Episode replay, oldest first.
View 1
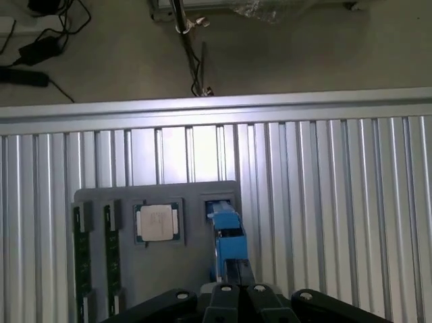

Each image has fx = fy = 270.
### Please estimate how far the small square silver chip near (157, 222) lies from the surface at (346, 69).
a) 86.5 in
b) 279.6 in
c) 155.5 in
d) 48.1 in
d

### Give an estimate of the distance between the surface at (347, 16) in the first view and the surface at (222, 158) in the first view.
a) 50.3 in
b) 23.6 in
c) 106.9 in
a

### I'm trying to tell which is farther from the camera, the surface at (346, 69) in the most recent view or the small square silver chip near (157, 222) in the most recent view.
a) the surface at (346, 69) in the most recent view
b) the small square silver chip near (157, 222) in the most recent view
a

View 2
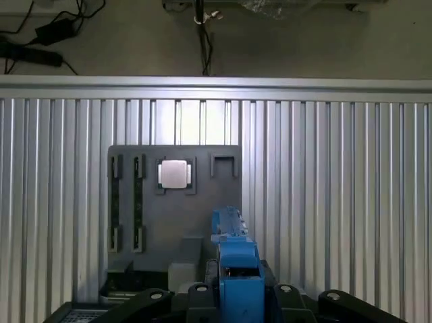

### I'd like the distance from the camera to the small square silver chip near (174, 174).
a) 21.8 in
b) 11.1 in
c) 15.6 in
c

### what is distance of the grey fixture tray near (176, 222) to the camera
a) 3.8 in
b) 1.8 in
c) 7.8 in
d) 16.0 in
d

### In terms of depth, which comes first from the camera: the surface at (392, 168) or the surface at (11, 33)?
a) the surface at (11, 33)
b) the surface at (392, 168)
b

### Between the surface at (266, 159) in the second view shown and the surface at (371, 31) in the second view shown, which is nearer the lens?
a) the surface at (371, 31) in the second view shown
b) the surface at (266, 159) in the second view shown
b

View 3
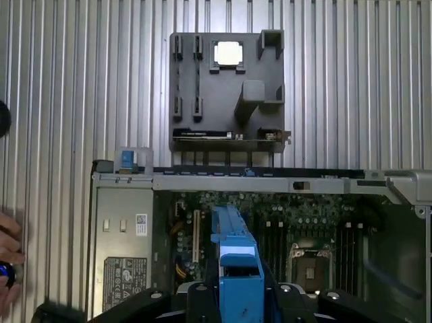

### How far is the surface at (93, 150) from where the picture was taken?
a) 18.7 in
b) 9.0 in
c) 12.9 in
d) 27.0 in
a

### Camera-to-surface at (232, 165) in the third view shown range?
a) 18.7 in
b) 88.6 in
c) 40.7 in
a

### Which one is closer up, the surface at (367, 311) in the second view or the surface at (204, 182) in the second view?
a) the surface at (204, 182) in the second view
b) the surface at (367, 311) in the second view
b

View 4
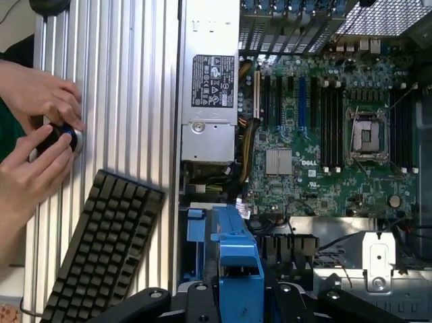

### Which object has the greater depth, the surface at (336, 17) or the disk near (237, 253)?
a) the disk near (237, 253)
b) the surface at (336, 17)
b

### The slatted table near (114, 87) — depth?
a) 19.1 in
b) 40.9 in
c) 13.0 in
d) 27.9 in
a

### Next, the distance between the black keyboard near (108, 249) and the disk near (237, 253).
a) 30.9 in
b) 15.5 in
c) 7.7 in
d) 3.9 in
b

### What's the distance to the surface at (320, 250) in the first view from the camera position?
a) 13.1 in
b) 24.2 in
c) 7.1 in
a

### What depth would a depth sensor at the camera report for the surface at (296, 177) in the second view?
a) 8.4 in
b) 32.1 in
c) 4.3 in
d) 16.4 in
d

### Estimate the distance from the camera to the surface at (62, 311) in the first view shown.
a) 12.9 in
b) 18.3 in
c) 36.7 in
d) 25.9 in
a

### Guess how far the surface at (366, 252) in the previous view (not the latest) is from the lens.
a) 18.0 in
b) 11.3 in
a

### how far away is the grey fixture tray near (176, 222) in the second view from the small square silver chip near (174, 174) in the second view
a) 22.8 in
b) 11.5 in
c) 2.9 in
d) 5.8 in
c

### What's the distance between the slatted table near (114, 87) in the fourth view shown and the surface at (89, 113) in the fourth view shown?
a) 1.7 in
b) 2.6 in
b

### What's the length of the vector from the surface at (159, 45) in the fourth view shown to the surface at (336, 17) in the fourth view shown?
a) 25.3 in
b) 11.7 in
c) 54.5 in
b

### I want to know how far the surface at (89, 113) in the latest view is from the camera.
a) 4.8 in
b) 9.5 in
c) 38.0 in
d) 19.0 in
d

